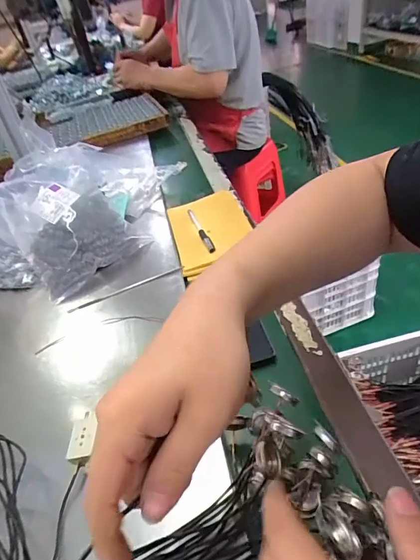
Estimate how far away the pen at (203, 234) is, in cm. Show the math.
Opposite edges: (188, 209), (214, 252)
Physical size across the line of sight: about 8.4 cm
Size in the image = sqrt((214 - 188)^2 + (252 - 209)^2) = 50 px
Focal length: about 390 px
Distance from the camera = focal length * physical size / size in the image = 390 * 8.4 / 50 = 65.5 cm
